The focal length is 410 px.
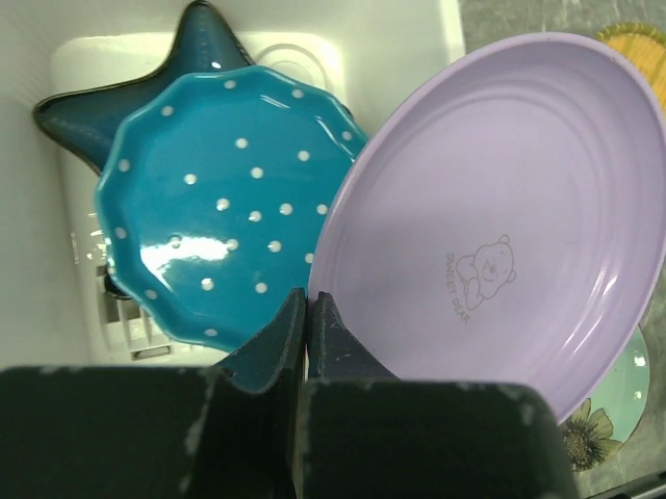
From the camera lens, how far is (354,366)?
0.265 ft

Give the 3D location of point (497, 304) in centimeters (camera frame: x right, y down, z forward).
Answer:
(8.5, 2.6, 20.7)

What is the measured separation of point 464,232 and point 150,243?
20.3cm

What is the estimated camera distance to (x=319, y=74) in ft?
1.176

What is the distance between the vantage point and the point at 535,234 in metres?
0.201

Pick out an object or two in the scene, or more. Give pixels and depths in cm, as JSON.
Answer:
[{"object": "teal dotted plate", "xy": [219, 229], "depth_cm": 28.4}]

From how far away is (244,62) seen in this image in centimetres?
29.7

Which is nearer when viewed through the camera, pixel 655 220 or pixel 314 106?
pixel 655 220

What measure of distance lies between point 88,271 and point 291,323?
0.877 ft

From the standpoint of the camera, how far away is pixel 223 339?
0.276 meters

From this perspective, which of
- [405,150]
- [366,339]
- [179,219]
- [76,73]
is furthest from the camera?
[76,73]

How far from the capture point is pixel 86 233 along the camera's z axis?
309 mm

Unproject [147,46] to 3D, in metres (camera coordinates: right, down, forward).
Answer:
(-0.146, -0.163, 0.319)

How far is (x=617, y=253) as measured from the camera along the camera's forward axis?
21.7 cm

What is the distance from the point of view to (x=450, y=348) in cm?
20.1

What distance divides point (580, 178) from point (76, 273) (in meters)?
0.337

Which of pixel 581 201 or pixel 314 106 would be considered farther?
pixel 314 106

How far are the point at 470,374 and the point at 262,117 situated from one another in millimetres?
216
